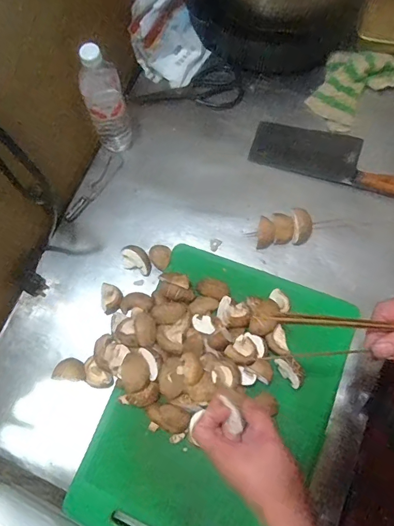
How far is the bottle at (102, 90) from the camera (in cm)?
71.6
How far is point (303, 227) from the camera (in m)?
0.706
